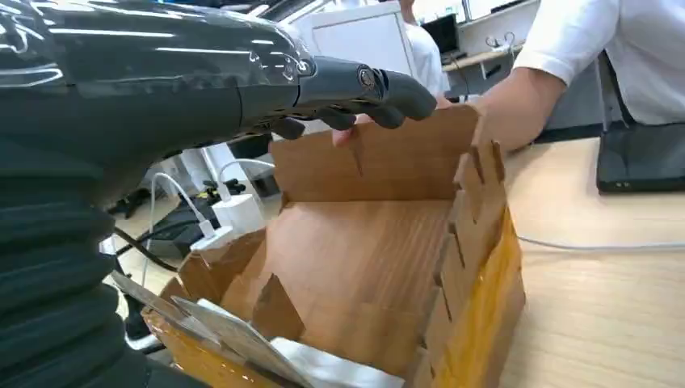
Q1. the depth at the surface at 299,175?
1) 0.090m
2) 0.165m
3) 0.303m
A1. 3

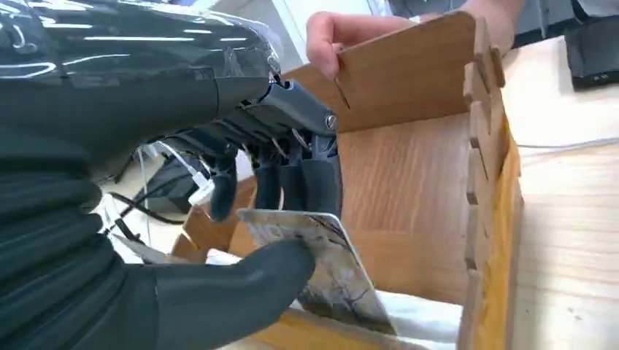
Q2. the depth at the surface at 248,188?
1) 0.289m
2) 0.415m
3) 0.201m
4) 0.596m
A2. 1

